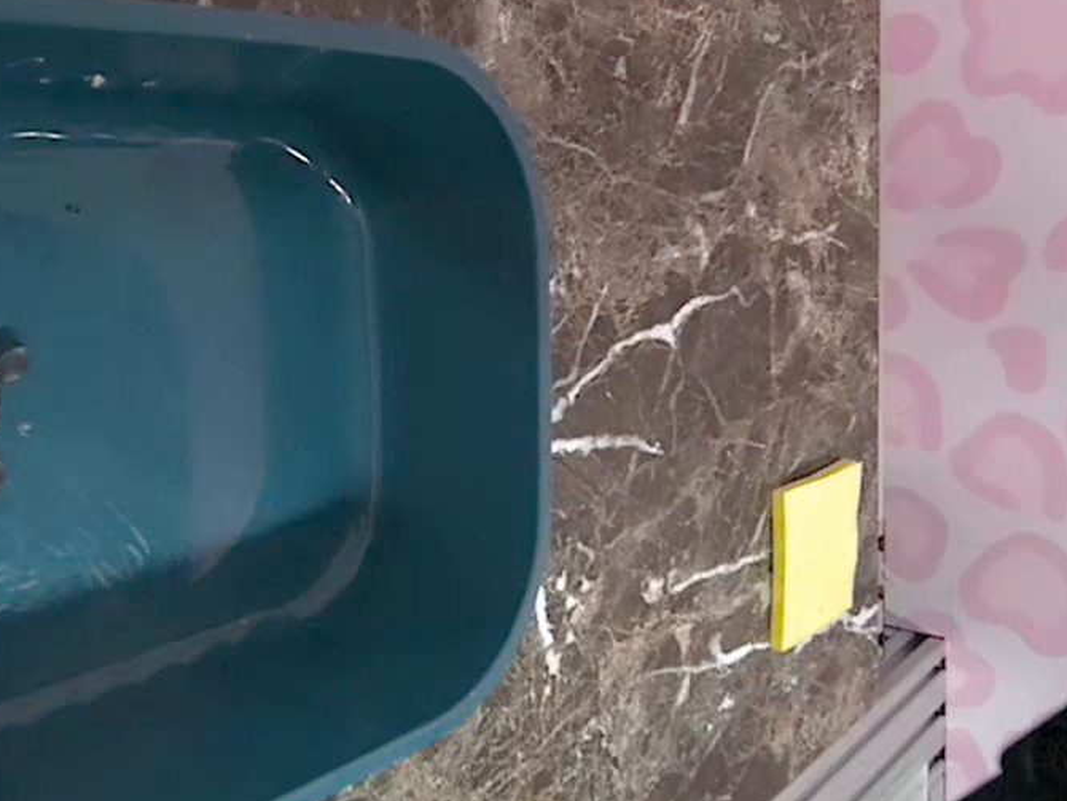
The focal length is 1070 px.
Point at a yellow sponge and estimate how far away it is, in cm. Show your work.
Position in the image: (817, 502)
Edges: (815, 634), (817, 472)
Apparent size = sqrt((817 - 815)^2 + (634 - 472)^2) = 162 px
Real size ≈ 8.0 cm
Depth = focal length * real size / apparent size = 1070 * 8.0 / 162 = 52.8 cm
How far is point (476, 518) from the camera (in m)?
0.31
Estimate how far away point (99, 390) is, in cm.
27.4
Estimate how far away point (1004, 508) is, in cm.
65.7
